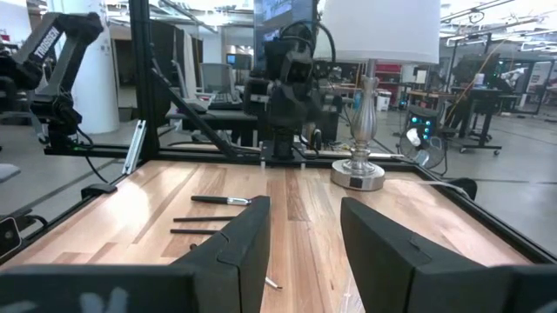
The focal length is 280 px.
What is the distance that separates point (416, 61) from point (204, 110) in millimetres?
790

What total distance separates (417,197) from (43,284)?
65.9 centimetres

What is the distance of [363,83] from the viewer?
1.976ft

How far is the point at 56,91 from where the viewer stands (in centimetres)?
68.7

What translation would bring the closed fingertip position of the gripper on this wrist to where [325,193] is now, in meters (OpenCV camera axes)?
(0.088, 0.057, 0.501)

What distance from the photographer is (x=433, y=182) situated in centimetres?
66.4

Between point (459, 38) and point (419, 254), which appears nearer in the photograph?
point (419, 254)

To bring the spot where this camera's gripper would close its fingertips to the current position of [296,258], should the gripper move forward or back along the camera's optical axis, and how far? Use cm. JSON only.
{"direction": "forward", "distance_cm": 27.8}

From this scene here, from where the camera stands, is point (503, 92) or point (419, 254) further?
point (503, 92)

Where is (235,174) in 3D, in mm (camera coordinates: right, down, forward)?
(-108, 39, 691)

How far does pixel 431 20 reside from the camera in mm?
512

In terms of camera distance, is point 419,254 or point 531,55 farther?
point 531,55

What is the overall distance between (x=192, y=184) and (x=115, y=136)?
3788mm

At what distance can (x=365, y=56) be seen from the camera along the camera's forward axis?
49.3 centimetres

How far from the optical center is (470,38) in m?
4.439

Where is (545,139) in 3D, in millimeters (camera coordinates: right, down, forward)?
(4635, -327, 4889)

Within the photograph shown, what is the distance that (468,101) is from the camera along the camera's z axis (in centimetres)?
411.4

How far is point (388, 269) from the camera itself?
70 millimetres

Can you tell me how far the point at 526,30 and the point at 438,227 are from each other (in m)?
5.733

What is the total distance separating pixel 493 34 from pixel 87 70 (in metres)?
5.972

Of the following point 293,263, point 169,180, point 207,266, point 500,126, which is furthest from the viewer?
point 500,126

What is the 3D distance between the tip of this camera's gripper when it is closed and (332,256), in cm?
31.6

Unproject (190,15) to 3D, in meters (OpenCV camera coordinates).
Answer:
(-1.402, -2.245, 4.407)

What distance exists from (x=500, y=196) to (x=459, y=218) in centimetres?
284.5

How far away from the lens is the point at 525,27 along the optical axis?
4402 mm

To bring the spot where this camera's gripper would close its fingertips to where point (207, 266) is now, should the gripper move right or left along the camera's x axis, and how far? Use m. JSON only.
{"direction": "left", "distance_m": 0.025}

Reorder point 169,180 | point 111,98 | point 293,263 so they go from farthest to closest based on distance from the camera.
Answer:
point 111,98, point 169,180, point 293,263
